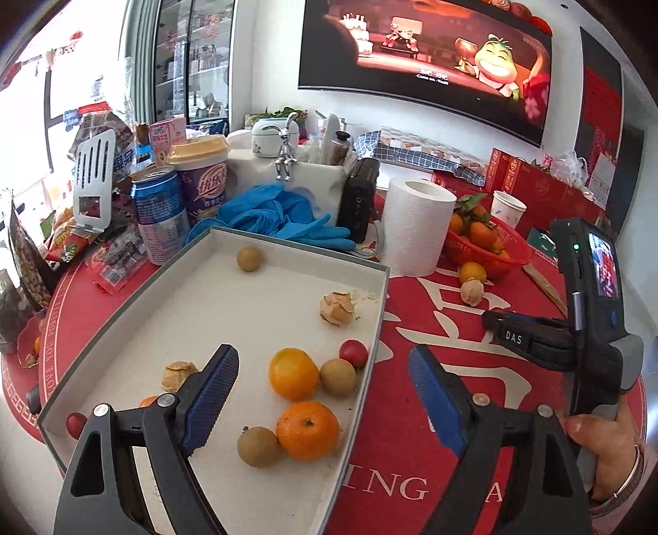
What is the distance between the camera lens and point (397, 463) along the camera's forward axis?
0.13 metres

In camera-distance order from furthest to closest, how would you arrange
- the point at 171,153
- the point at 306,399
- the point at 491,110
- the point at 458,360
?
the point at 491,110 → the point at 171,153 → the point at 458,360 → the point at 306,399

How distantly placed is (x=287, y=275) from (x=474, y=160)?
1680 mm

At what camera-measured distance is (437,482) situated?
117 mm

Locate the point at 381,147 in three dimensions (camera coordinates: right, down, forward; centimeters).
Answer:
(35.9, -81.2, 135.5)

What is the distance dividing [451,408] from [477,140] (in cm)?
203.2

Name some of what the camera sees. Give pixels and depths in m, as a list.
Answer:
- tray (372, 350): 0.164 m

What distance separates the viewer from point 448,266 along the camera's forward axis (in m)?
0.31

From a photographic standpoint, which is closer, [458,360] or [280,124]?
[458,360]

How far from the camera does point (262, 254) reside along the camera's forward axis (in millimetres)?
274

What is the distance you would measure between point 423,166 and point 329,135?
1.37 meters

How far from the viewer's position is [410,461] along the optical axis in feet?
0.43

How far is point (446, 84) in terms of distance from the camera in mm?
1170

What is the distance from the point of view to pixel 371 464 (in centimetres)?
13.2

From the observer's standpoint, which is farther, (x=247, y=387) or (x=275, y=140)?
(x=275, y=140)

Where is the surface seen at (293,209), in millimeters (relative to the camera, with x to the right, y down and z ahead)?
(-36, -88, 303)

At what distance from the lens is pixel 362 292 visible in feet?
0.84

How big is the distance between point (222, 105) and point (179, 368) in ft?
6.84
